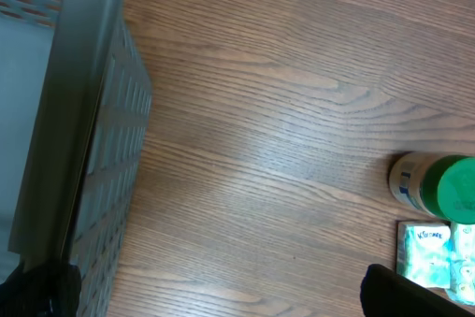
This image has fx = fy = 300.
The bottle at (452, 185) lies ahead of the gripper tips, along the gripper axis, by 0.179 meters.
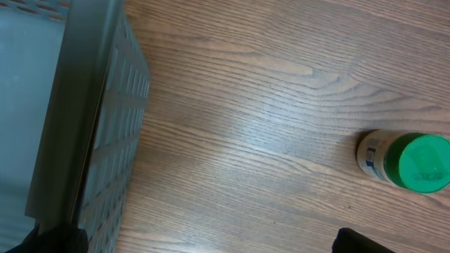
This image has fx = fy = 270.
The grey basket at (55, 149) lies ahead of the gripper tips, along the gripper axis, by 0.019 meters.
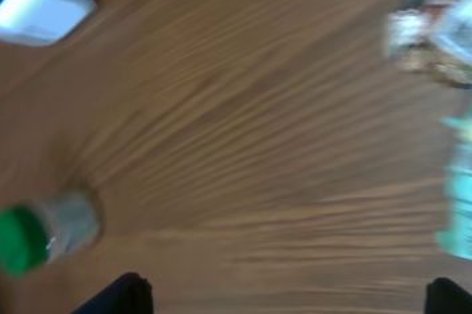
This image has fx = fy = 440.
The bottle at (41, 229) lies ahead of the gripper tips, along the gripper axis, by 0.277 meters.
